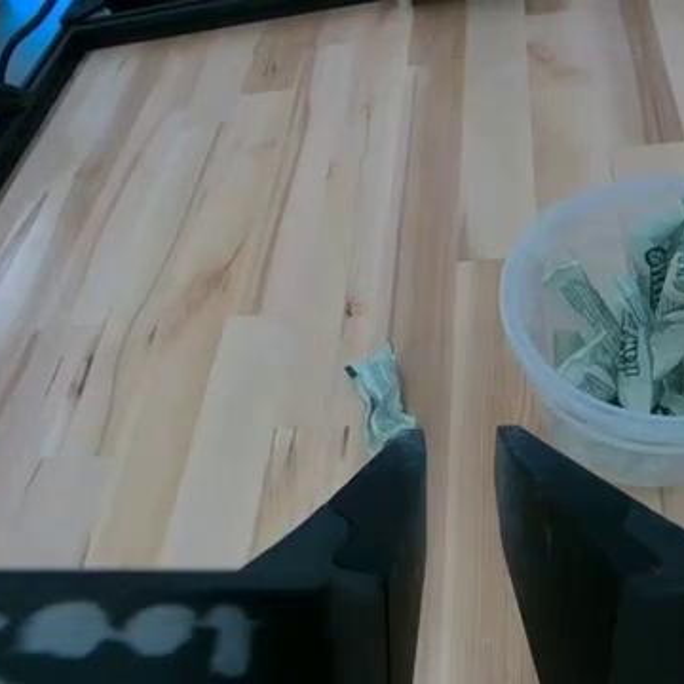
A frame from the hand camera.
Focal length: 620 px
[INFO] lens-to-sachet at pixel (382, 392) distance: 0.293 metres
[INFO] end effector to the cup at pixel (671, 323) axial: 0.111 metres
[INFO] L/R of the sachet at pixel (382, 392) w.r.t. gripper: left
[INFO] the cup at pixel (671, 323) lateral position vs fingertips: right 0.082 metres
